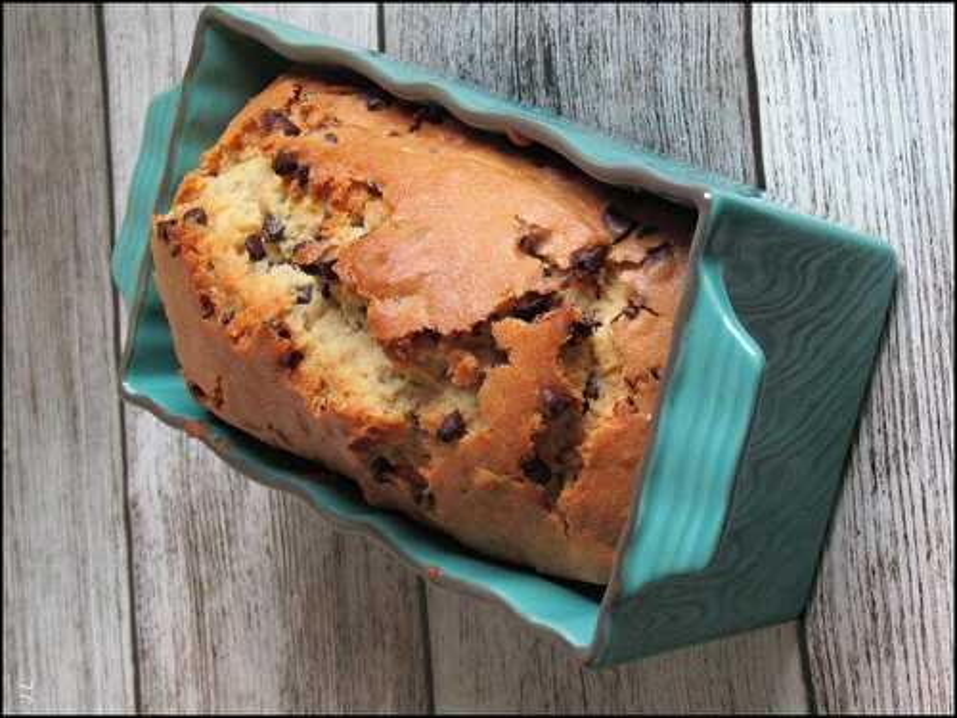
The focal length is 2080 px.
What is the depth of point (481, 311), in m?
0.823
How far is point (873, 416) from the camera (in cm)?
94.7
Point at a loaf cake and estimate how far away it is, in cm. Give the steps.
Position in the image: (427, 313)
Endpoints: (194, 171), (642, 447)
Span in the image = sqrt((642 - 194)**2 + (447 - 171)**2) = 526 px
Real span ~ 21.5 cm
Depth = focal length * real span / span in the image = 2080 * 21.5 / 526 = 85.0 cm
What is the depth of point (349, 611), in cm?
110.5
